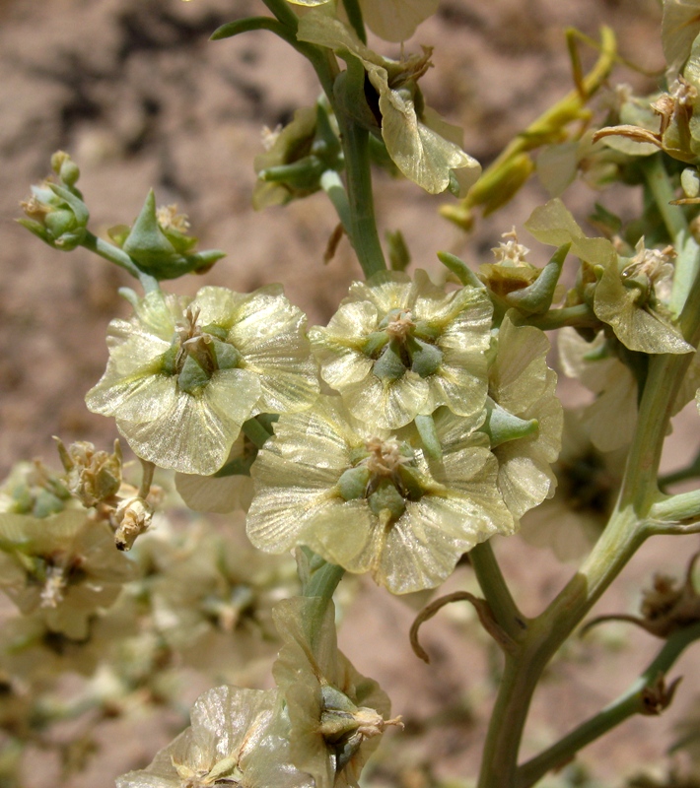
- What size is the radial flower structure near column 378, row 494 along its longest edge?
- 0.011 metres
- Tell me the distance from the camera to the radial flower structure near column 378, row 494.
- 0.057 metres
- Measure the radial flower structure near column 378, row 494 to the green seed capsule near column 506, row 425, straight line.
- 0.007 metres
